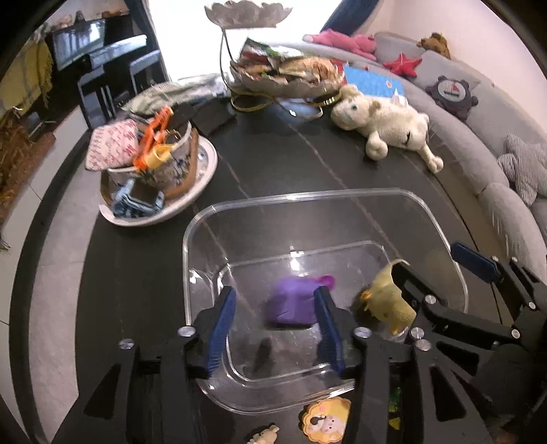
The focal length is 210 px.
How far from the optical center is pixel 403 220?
0.21 metres

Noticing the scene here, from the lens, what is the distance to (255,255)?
23.8 centimetres

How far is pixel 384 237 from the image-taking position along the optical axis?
0.26 metres

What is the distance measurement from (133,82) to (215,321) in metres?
1.94

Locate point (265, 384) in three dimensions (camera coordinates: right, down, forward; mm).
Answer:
(-9, 144, 171)

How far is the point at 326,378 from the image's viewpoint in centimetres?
17.5

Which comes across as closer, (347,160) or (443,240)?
(443,240)

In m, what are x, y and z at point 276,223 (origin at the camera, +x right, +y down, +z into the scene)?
(0.002, -0.013, 0.193)

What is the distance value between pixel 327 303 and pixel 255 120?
0.43 m

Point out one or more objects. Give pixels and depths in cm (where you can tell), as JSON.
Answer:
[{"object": "white plate", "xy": [209, 171], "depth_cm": 28.4}, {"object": "clear plastic bin", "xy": [308, 199]}, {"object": "tiered silver dish", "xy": [284, 79], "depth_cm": 32.8}, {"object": "yellow plush duck", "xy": [386, 297], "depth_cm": 16.1}]

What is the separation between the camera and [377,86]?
1.433 ft

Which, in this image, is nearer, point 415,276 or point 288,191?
point 415,276

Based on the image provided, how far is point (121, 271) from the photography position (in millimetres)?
218

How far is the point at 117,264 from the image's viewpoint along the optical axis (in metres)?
0.22

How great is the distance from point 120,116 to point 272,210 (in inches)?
80.98

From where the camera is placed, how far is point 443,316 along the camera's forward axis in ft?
0.24

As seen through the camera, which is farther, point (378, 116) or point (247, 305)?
point (378, 116)

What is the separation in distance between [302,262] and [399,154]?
0.37 meters
